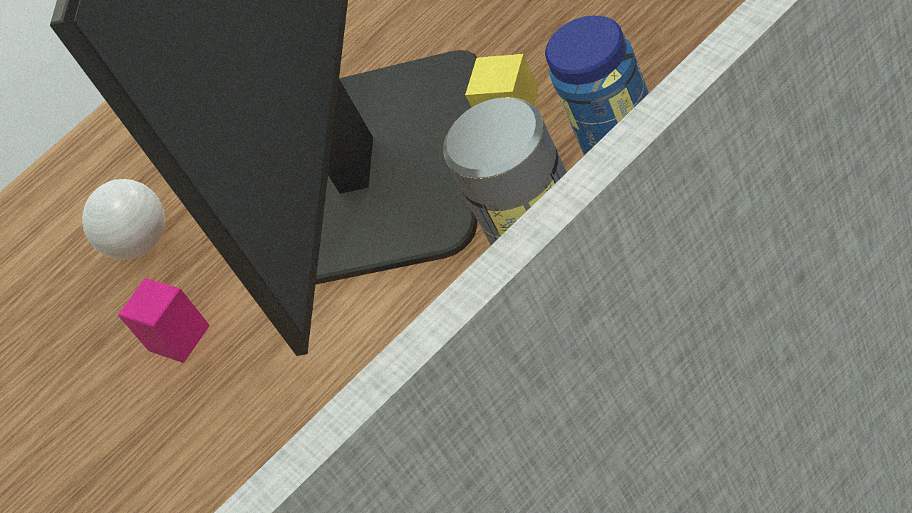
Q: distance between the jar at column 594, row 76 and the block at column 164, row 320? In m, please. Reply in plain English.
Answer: ~0.373 m
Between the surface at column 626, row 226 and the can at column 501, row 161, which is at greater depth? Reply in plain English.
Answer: The can at column 501, row 161 lies farther out.
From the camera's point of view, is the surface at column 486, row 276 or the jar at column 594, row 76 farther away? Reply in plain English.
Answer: the jar at column 594, row 76
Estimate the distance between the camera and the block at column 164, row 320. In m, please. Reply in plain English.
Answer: About 1.193 m from the camera.
